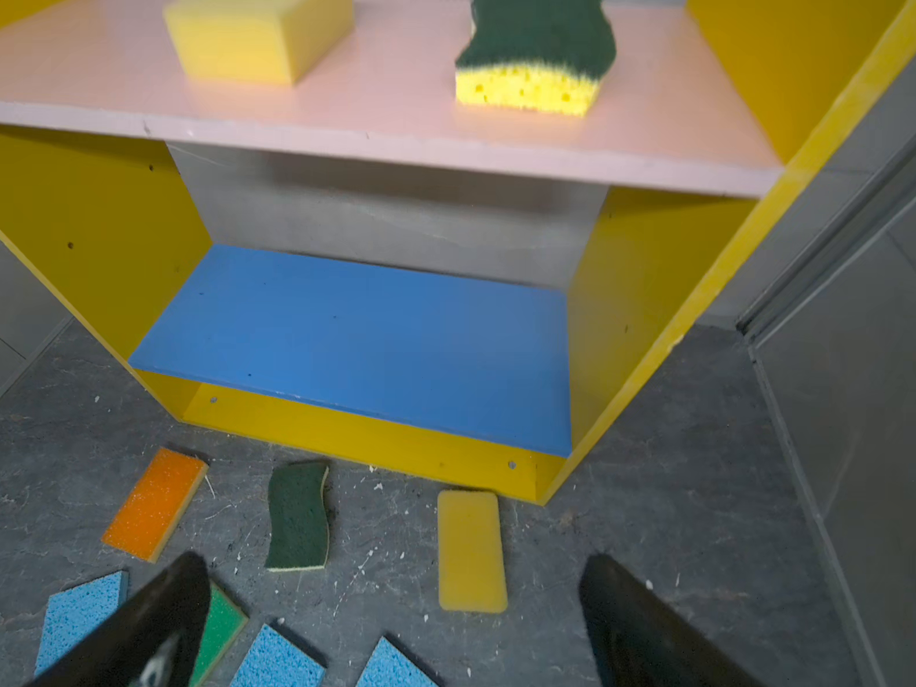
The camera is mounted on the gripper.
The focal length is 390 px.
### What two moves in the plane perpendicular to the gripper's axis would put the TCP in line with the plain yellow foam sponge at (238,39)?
The gripper should go 8.2 cm to the left and 12.9 cm up.

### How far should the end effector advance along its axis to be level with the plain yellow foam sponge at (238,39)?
Roughly 17.0 cm.

